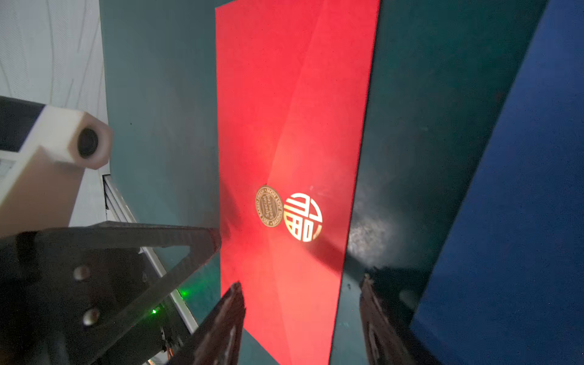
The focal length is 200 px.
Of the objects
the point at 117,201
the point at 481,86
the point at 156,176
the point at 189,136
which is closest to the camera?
the point at 481,86

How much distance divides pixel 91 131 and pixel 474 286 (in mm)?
213

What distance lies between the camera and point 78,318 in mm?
95

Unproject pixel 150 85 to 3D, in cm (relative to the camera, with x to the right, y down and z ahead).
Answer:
(-15.4, -9.2, 21.5)

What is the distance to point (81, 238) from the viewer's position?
9.5cm

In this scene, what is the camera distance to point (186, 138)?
0.182m

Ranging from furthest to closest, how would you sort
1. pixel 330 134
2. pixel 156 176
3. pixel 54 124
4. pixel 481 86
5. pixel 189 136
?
pixel 156 176, pixel 189 136, pixel 54 124, pixel 330 134, pixel 481 86

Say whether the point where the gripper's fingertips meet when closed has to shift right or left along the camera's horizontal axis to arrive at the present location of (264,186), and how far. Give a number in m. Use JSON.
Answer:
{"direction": "left", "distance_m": 0.021}

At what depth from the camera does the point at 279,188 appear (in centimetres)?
12.0

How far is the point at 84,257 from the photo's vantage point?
0.098 meters

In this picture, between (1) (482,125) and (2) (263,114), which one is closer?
(1) (482,125)

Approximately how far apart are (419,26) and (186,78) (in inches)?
6.56

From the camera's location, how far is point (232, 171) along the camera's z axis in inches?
5.78

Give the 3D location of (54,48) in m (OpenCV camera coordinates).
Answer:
(-0.336, -0.169, 0.284)

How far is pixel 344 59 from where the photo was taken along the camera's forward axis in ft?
0.285

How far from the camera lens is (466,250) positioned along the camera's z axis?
7.1 centimetres

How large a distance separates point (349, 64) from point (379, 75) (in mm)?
13

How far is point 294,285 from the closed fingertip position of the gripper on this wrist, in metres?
0.032

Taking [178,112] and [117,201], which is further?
[117,201]

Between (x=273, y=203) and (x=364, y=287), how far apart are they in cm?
6.5

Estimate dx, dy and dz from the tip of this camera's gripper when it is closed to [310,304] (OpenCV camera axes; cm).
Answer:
(0.7, 1.8, 2.5)

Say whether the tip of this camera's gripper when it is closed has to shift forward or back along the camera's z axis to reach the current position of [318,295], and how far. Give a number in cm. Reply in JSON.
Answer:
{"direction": "forward", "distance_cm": 2.0}

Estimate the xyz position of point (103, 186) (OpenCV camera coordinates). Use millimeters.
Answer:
(-380, 13, 401)

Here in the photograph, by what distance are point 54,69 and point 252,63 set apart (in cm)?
38.0

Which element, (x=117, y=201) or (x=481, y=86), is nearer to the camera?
(x=481, y=86)

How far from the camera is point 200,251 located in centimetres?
12.9

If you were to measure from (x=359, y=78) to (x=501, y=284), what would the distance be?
8.4 centimetres
